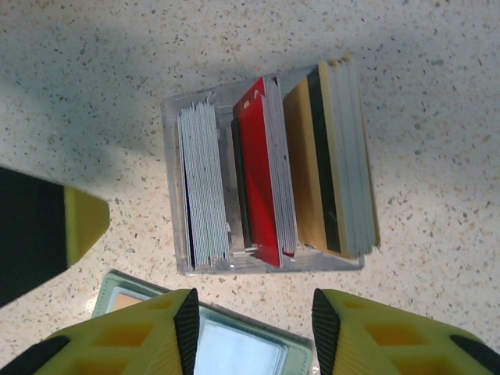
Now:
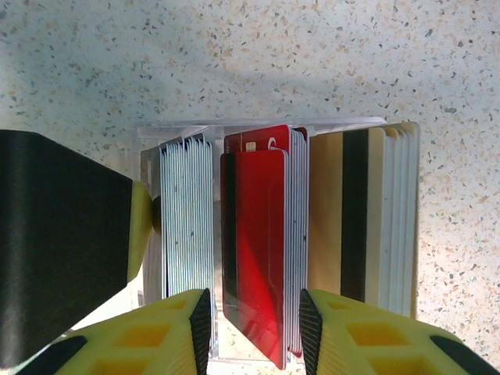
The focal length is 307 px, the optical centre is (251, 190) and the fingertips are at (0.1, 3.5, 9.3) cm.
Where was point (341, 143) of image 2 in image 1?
[307, 88]
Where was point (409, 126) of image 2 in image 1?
[348, 55]
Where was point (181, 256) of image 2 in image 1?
[198, 186]
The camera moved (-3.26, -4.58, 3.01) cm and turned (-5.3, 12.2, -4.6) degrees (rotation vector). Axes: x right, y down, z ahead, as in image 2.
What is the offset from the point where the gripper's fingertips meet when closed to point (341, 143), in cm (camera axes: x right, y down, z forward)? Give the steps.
Match in image 1: (307, 88)
Lens distortion: small
With the camera's turn undone = (307, 88) rotated by (5.3, -12.2, 4.6) degrees = (251, 60)
Parallax in x = 251 - 341 = -90 px
Pixels from centre = 251 - 251 = 0 px
Depth = (focal length * move right - pixels from centre * move ahead) / parallax = (307 * (-3.26) - 0 * 3.01) / (-90) = (-1000.82 - 0) / (-90) = -1000.82 / (-90) = 11.1 cm
Right of the camera = (x - centre x) * depth / focal length = (341 - 251) * 11.1 / 307 = 3.3 cm
Down from the camera = (y - centre y) * depth / focal length = (143 - 190) * 11.1 / 307 = -1.7 cm
From the fingertips = (right, down, depth) - fingertips = (3.3, -1.7, 11.1) - (0.1, 3.5, 9.3) = (3.2, -5.2, 1.8) cm
Between the fingers? no
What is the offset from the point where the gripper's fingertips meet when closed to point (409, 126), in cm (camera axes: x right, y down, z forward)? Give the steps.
Match in image 1: (348, 55)
Lens distortion: small
With the camera's turn undone = (348, 55) rotated by (5.3, -12.2, 4.6) degrees = (294, 33)
Parallax in x = 294 - 409 = -115 px
Pixels from centre = 294 - 251 = 43 px
Depth = (focal length * move right - pixels from centre * move ahead) / parallax = (307 * (-3.26) - 43 * 3.01) / (-115) = (-1000.82 - 129.43) / (-115) = -1130.25 / (-115) = 9.8 cm
Right of the camera = (x - centre x) * depth / focal length = (409 - 251) * 9.8 / 307 = 5.0 cm
Down from the camera = (y - centre y) * depth / focal length = (126 - 190) * 9.8 / 307 = -2.0 cm
From the fingertips = (right, down, depth) - fingertips = (5.0, -2.0, 9.8) - (0.1, 3.5, 9.3) = (4.9, -5.5, 0.5) cm
Between the fingers? no
